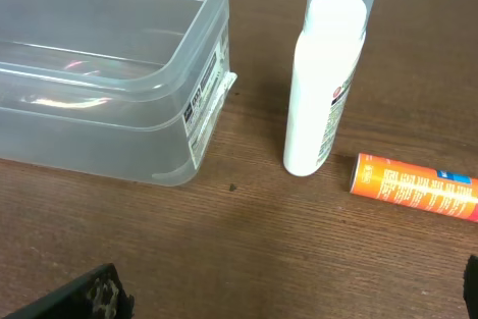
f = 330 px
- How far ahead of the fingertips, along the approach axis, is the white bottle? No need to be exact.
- approximately 4 inches
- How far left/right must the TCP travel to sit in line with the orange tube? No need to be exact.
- right 4 inches
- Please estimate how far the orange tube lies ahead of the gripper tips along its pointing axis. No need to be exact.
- approximately 4 inches
